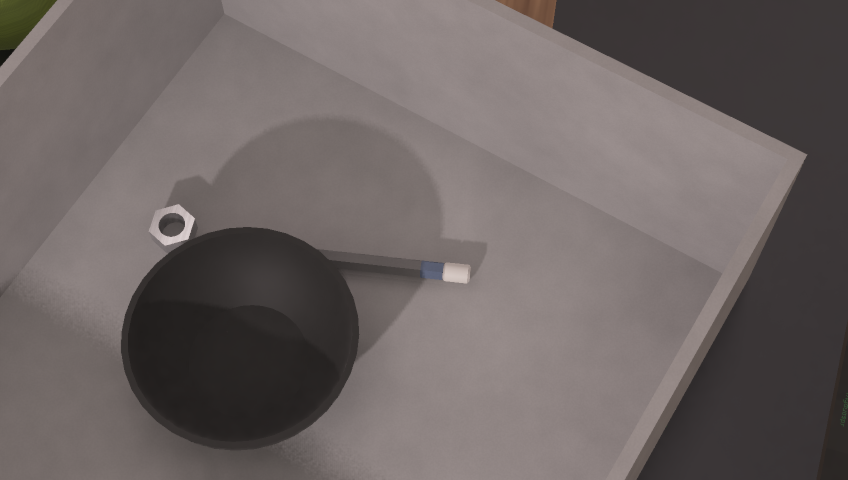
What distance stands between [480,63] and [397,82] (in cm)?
7.0

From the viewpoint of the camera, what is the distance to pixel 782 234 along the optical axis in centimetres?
70.3

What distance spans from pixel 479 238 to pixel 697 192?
110 millimetres

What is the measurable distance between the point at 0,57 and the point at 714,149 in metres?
0.368

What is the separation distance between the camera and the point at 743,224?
25.30 inches

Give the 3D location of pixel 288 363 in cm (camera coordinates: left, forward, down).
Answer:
(6.1, 66.7, 5.6)

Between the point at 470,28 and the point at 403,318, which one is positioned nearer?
the point at 470,28

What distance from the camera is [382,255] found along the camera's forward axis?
695mm

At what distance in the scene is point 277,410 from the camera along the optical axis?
657 millimetres

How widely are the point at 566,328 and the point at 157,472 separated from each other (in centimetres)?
19.5

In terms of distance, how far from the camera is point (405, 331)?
67.8 centimetres

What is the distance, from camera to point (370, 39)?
0.691 metres

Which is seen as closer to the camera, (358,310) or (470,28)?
(470,28)

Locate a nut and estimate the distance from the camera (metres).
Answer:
[167,219], 0.698 metres

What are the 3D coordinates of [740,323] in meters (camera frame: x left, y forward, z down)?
(-0.147, 0.683, 0.039)

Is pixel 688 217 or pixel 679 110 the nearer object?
pixel 679 110

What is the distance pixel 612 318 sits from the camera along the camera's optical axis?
680 millimetres

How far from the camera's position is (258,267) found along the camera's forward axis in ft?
2.212
